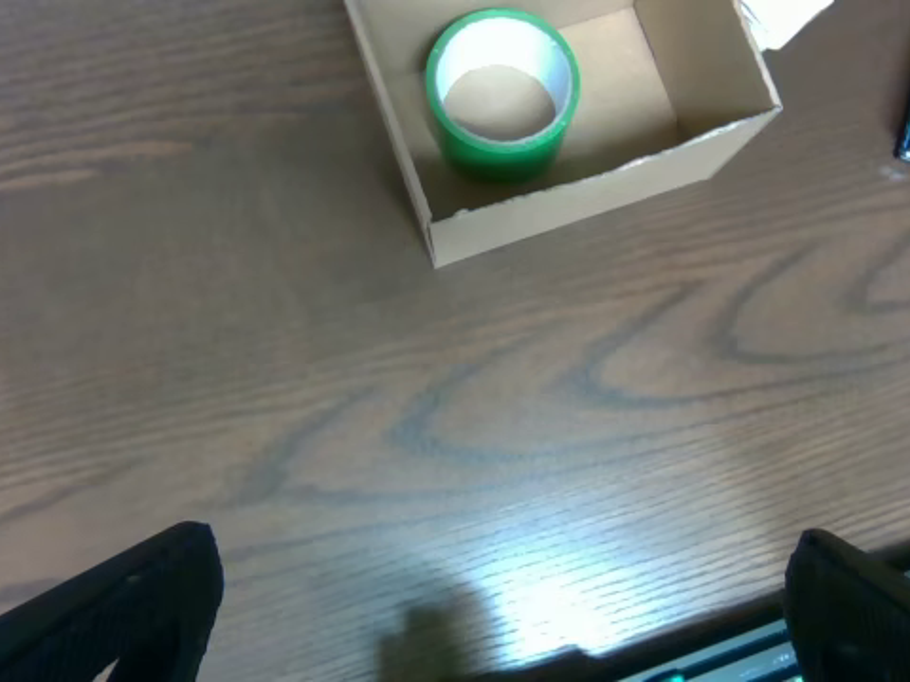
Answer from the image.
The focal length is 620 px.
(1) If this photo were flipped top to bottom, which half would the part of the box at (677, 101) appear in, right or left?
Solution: right
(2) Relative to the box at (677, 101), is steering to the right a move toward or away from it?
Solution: toward
